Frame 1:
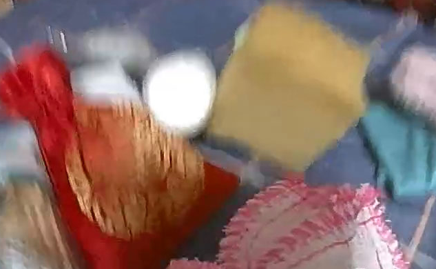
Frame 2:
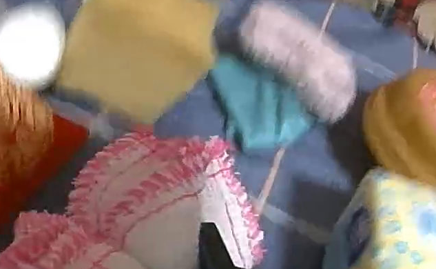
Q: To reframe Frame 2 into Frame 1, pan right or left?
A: Left.
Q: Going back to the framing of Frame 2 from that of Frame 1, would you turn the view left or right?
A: Right.
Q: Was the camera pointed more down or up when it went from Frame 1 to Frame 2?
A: Down.
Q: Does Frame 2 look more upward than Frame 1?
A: No.
